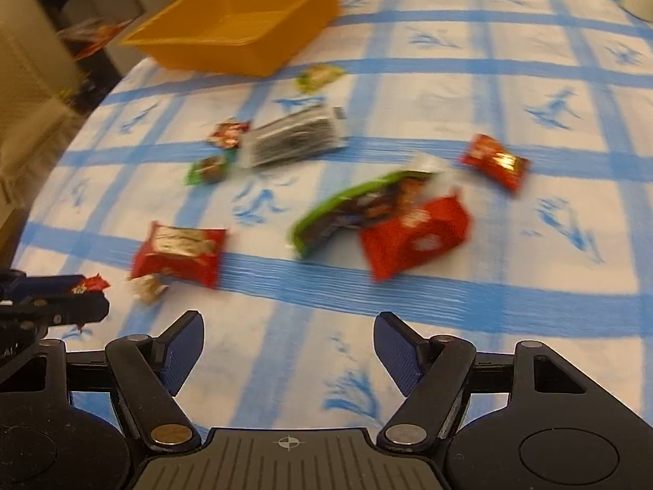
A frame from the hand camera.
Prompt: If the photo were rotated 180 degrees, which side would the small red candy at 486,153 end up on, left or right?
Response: left

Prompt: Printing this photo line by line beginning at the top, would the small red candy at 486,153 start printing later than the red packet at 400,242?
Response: no

